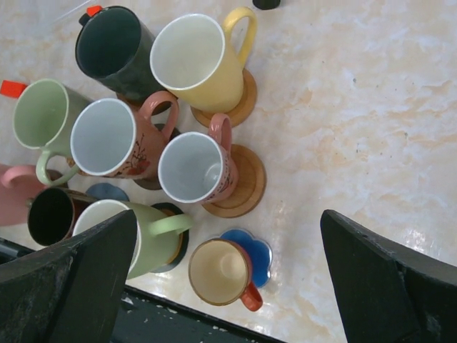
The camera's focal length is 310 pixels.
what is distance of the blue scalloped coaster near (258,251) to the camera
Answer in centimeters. 35.5
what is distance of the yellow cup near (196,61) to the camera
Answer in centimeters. 34.7
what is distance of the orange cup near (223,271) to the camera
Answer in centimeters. 32.5
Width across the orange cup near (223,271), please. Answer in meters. 0.066
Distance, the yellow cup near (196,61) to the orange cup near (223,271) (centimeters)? 23.3
